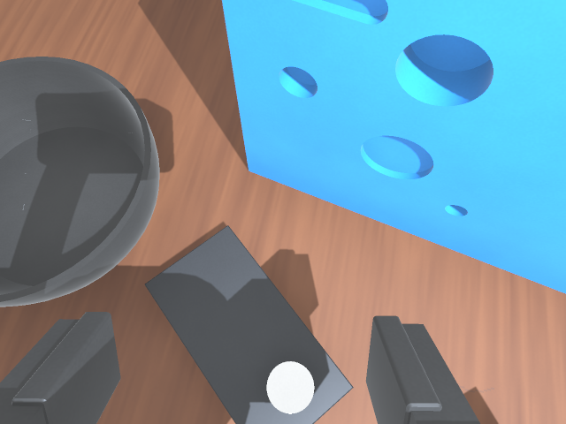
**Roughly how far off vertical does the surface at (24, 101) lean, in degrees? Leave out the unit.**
16

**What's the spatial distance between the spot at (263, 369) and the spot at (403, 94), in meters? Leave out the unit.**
0.12

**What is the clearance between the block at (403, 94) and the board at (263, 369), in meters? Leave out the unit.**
0.04

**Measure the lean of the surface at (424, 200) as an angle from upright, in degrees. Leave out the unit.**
0

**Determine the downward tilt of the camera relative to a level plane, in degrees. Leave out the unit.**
69

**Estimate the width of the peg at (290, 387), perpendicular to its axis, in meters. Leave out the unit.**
0.02

